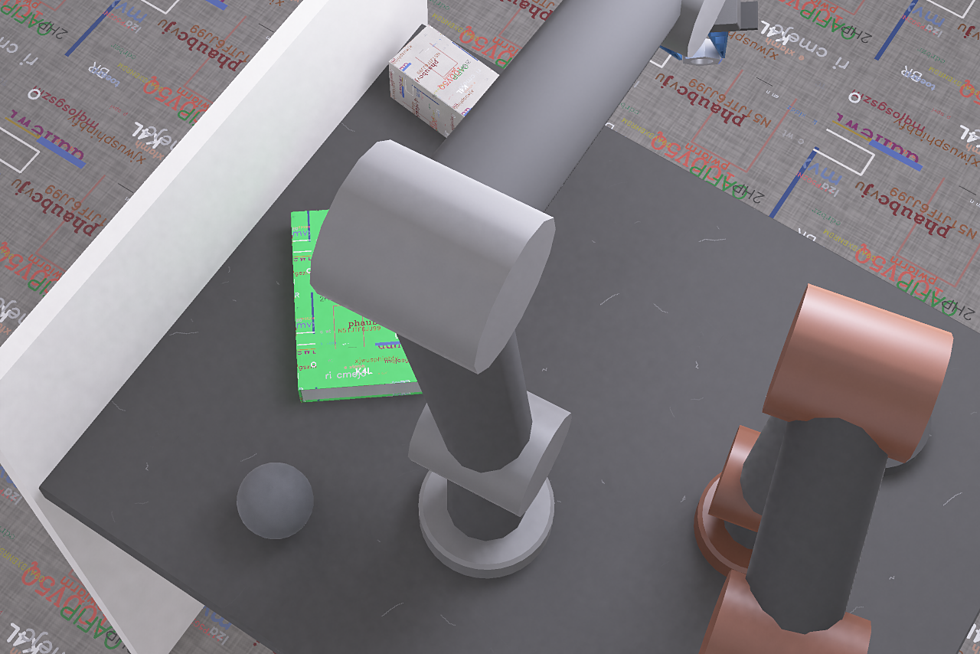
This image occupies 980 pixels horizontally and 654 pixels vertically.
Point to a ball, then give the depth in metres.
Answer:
(275, 501), 1.500 metres

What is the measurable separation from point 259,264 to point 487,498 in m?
0.440

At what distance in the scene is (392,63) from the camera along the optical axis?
5.624ft

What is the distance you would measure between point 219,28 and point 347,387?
1232 mm

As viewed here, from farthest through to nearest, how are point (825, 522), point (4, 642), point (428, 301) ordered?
point (4, 642) > point (825, 522) > point (428, 301)

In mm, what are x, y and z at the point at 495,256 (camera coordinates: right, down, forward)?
(3, -38, 880)

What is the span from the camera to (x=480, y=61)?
5.635 feet

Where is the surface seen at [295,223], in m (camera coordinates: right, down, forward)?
(-0.198, -0.105, 1.669)

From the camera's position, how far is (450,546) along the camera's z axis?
1520mm

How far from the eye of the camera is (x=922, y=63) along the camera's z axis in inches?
104.84

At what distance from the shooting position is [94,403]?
158.5 centimetres

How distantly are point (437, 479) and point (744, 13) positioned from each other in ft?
1.687

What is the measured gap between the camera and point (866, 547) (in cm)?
156.5

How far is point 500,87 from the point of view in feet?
3.359

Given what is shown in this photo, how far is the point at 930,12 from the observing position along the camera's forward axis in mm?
2708

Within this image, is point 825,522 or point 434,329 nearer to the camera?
point 434,329

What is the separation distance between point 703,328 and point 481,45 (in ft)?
3.680

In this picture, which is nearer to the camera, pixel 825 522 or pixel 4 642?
pixel 825 522
